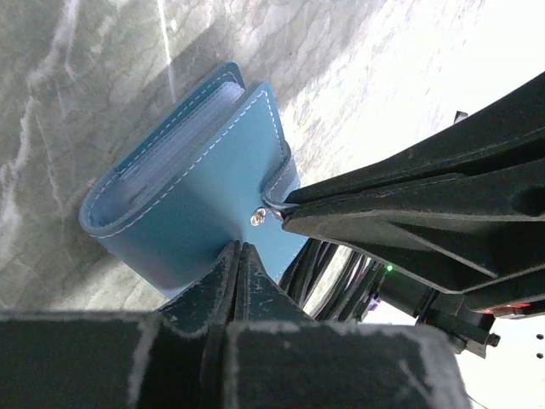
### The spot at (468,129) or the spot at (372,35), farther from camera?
The spot at (372,35)

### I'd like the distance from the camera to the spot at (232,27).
13.2 cm

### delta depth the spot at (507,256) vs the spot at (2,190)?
4.1 cm

